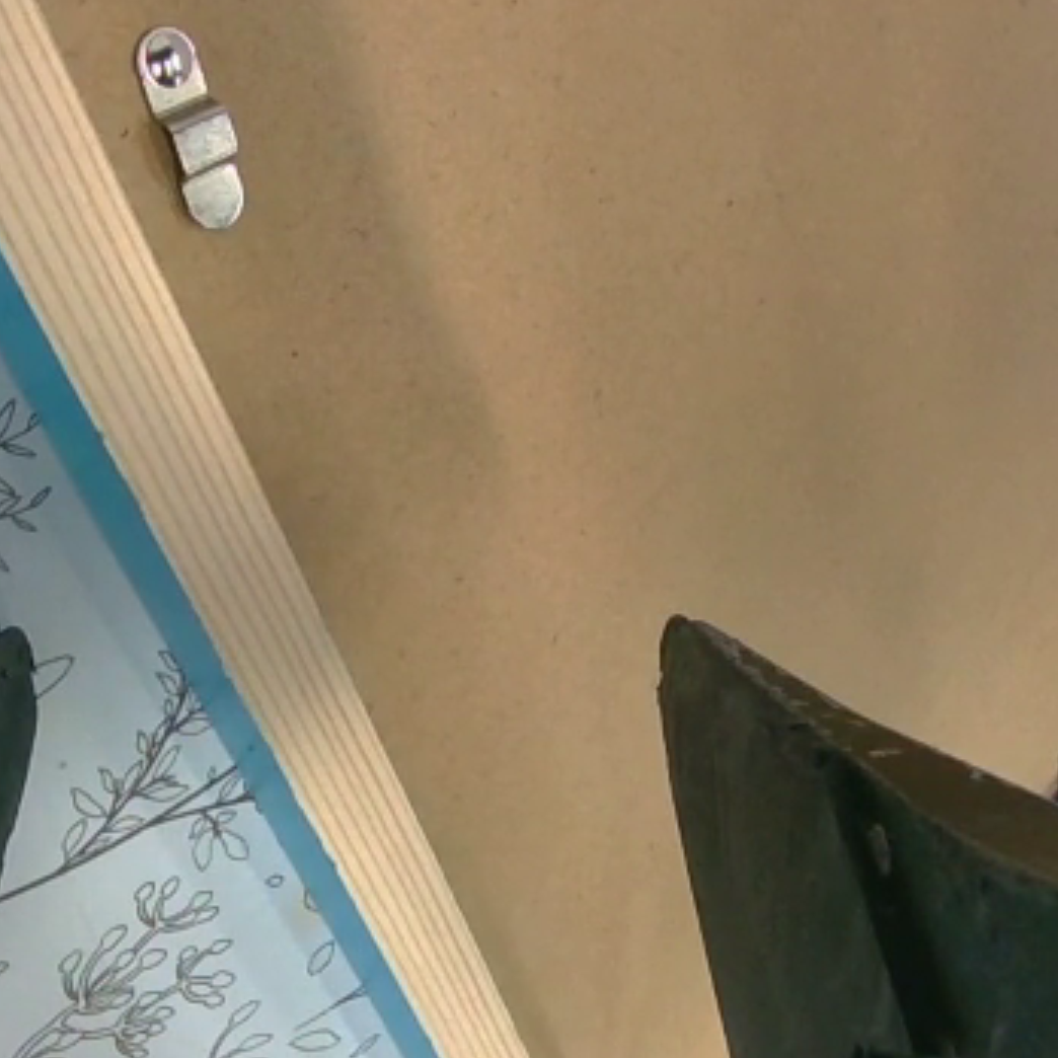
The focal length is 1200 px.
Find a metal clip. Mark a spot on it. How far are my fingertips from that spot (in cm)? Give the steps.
Where the fingertips would meet: at (336, 659), depth ≈ 14.9 cm
Metal clip: at (183, 104), depth ≈ 13.4 cm
Forward = object depth − fingertip depth = 13.4 − 14.9 = -1.5 cm
Right of the fingertips ≈ -1.7 cm
Down from the fingertips ≈ -6.4 cm
Distance = √(forward² + right² + down²) = √((-1.5)² + (-1.7)² + (-6.4)²) = 6.8 cm
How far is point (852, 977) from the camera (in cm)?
9.2
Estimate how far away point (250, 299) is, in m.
0.15
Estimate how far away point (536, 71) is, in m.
0.17
